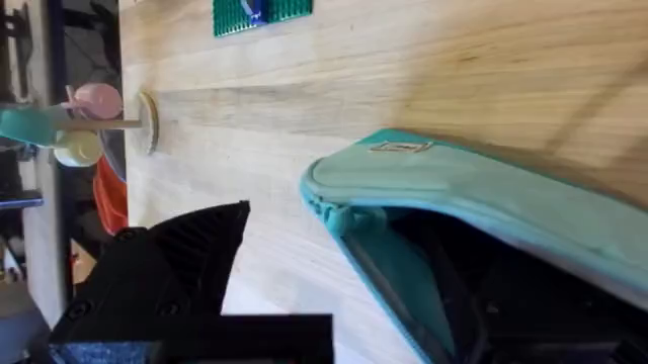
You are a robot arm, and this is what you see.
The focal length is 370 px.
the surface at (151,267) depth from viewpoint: 15 centimetres
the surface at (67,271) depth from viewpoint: 178 centimetres
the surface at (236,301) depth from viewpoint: 45 centimetres
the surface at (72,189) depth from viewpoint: 178 centimetres
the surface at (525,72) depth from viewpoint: 21 centimetres
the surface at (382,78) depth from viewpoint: 28 centimetres
